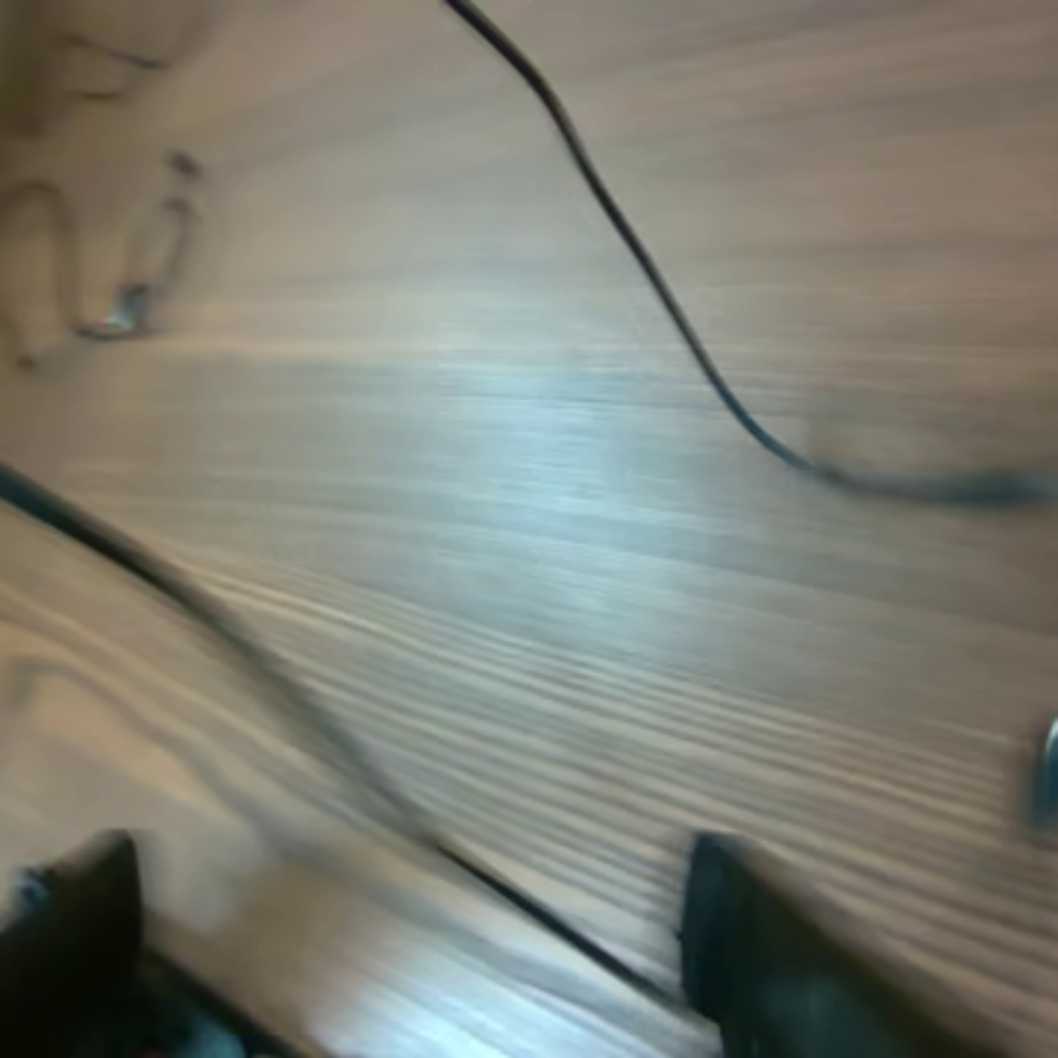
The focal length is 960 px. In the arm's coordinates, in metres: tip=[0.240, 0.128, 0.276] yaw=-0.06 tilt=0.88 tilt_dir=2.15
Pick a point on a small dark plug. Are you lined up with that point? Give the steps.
Small dark plug: at (1047, 768)
Spot straight below the gripper: (937, 796)
Gap right in the image ≈ 0.034 m
Gap up in the image ≈ 0.009 m
Image right, in the arm's axes = (cos(yaw), sin(yaw)) = (cos(-0.06), sin(-0.06)) = (0.998, -0.060)
Image up, in the arm's axes = (-sin(yaw), cos(yaw)) = (0.060, 0.998)
Move = gap right × image right + gap up × image up = 0.034 × (0.998, -0.060) + 0.009 × (0.060, 0.998) = (0.034, 0.007) m
New position = tip + move = (0.240, 0.128) + (0.034, 0.007) = (0.274, 0.135) m
Length of the move = √(0.034² + 0.007²) = 0.035 m
Lined up (within 0.02 m)? 0.035 ≥ 0.02, so no
